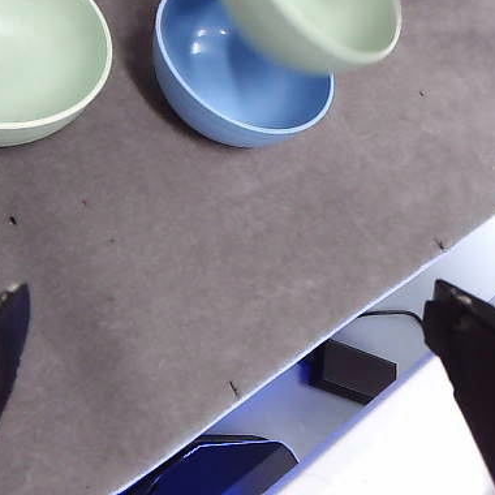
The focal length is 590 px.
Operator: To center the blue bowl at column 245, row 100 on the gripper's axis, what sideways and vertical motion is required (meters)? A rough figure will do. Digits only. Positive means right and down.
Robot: [0.01, 0.03]
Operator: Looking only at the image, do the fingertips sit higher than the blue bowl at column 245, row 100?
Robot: no
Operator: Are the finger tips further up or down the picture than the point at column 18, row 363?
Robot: up
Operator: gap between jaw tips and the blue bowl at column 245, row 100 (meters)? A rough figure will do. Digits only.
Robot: 0.34
